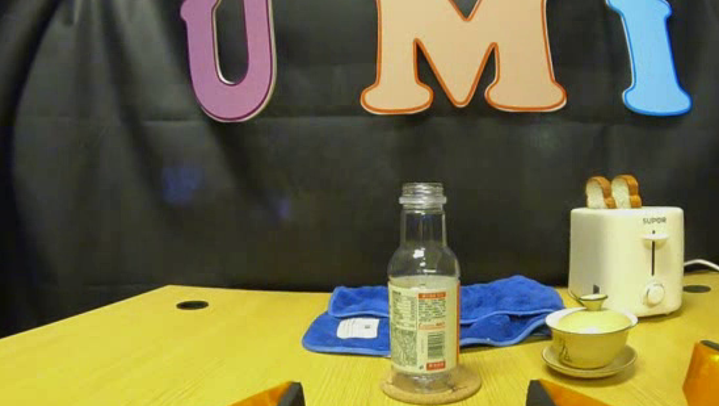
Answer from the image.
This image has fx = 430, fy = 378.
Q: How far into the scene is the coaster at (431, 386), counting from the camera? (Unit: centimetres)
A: The coaster at (431, 386) sits about 32.3 cm away.
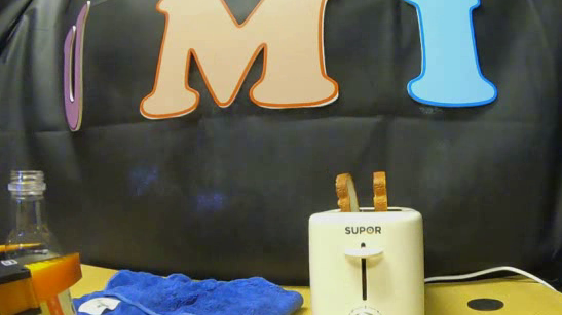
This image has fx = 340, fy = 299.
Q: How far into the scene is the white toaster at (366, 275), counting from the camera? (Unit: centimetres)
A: The white toaster at (366, 275) sits about 30.9 cm away.
